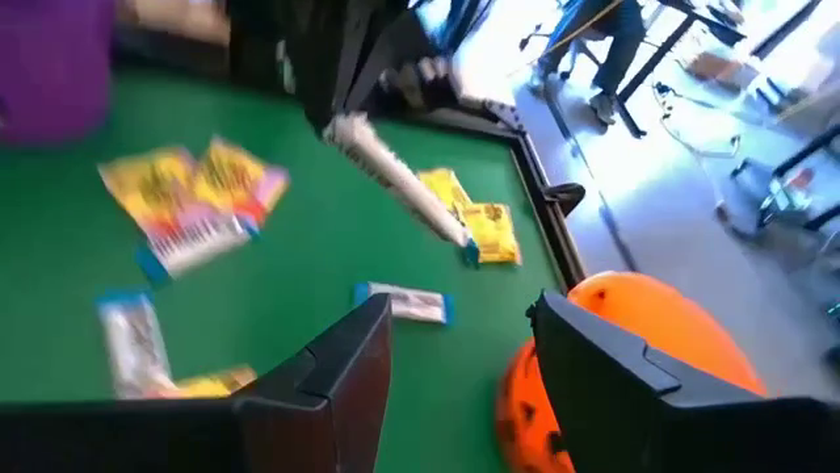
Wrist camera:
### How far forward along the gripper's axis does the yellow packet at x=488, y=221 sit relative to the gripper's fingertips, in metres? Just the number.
0.379

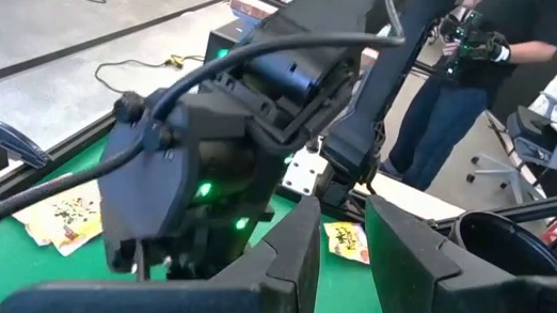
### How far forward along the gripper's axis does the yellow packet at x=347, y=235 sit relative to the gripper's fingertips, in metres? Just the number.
0.352

